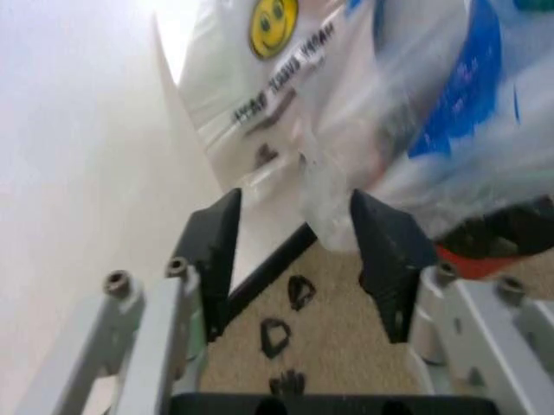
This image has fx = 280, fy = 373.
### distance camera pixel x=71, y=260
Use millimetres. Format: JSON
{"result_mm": 411}

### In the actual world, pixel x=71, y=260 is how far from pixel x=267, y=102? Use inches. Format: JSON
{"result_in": 13.3}

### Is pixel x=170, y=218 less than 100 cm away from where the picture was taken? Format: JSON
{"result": true}

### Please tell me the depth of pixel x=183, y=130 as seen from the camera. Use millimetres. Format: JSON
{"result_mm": 419}

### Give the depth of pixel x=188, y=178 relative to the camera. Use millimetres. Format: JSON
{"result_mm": 452}

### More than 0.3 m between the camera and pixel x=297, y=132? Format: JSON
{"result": true}

